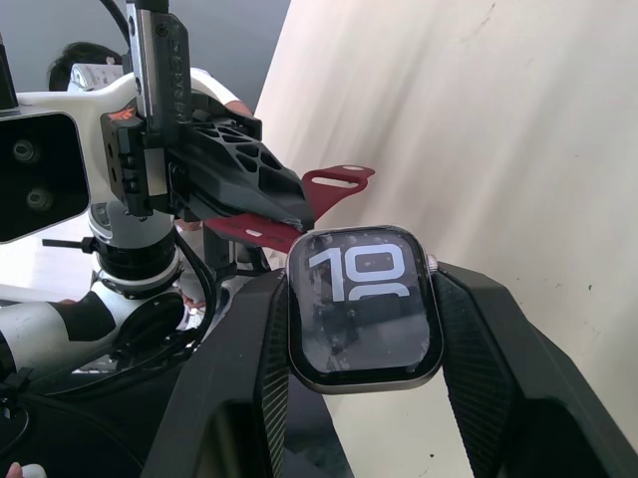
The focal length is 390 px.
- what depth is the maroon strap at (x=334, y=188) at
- 0.154 metres
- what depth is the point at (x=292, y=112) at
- 0.484 metres
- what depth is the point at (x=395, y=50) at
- 0.289 metres
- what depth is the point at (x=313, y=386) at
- 0.082 metres
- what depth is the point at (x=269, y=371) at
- 0.065 metres
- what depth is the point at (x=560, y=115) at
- 0.155 metres
